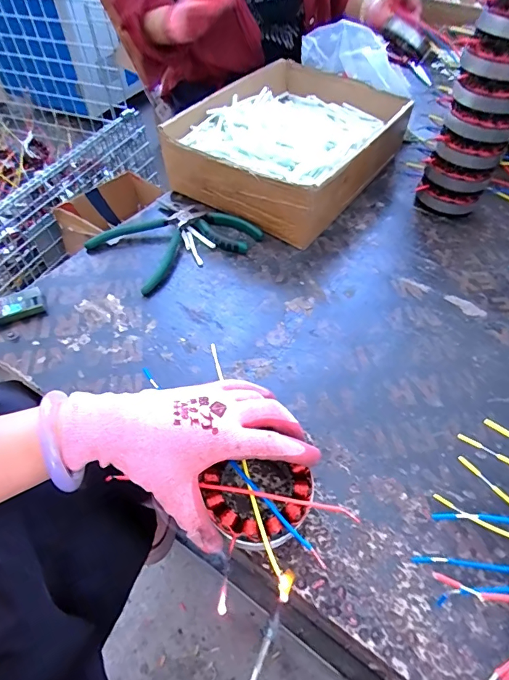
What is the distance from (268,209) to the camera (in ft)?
1.707

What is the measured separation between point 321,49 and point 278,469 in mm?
669

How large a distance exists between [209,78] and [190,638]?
112.3 cm

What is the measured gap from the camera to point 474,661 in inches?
10.82

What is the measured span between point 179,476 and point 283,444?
7.8 cm

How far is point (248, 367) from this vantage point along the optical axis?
0.421m

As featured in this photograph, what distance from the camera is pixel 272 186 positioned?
494 millimetres

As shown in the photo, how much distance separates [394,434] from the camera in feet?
1.245

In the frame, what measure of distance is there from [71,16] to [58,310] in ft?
3.584

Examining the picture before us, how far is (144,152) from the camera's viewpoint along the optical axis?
1.286 meters

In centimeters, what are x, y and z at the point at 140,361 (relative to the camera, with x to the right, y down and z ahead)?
(-11.7, 2.3, 42.5)

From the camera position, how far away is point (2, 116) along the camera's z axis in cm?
150.0

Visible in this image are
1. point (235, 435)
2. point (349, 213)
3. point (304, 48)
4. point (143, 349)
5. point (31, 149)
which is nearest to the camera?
point (235, 435)

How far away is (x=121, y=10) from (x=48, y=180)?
0.428 meters

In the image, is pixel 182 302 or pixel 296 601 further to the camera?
pixel 296 601

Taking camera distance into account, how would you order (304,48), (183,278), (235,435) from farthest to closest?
1. (304,48)
2. (183,278)
3. (235,435)

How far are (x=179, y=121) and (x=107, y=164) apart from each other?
0.758 meters

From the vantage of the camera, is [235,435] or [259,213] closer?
[235,435]

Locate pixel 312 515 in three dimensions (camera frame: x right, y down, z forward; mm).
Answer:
(46, 141, 333)

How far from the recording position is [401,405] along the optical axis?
0.398m

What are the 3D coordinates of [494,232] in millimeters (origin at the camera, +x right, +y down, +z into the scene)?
(333, -149, 574)

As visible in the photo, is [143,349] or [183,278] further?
[183,278]

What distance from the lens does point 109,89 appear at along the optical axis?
1307 millimetres
